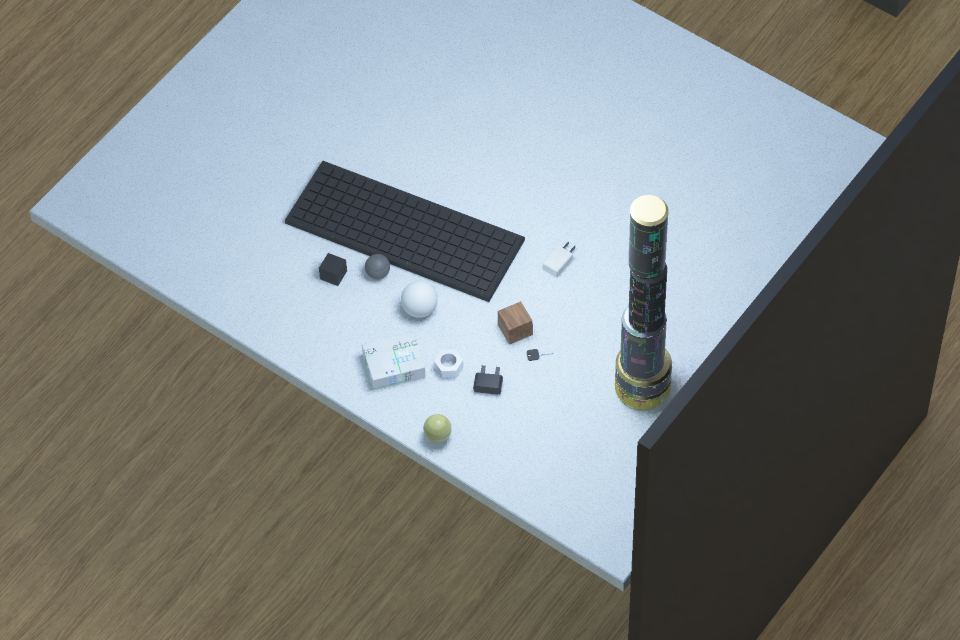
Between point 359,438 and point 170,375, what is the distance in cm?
37.5

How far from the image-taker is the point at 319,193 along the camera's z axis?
4.58 m

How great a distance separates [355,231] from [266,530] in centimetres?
76.1

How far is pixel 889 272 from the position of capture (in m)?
4.43

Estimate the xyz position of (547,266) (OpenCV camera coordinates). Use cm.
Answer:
(10.5, -8.3, 449.0)

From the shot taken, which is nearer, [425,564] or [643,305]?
[643,305]

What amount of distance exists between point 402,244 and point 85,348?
99.6cm

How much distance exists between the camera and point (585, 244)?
4.53 metres

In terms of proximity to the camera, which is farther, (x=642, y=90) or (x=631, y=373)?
(x=642, y=90)

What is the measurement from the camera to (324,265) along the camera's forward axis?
448.1 cm

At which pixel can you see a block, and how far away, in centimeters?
[333, 269], 447.6 centimeters

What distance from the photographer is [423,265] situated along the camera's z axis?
4.50 meters

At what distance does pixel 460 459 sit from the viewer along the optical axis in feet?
14.16

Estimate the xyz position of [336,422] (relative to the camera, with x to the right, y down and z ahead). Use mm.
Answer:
(-258, 185, 5192)

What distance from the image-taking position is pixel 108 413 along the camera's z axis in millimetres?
5213

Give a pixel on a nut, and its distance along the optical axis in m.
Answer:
(448, 357), 4.408 m

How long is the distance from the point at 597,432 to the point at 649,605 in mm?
282

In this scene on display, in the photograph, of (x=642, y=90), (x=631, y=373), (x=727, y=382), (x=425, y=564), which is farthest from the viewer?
(x=425, y=564)

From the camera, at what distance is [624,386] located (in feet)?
14.19
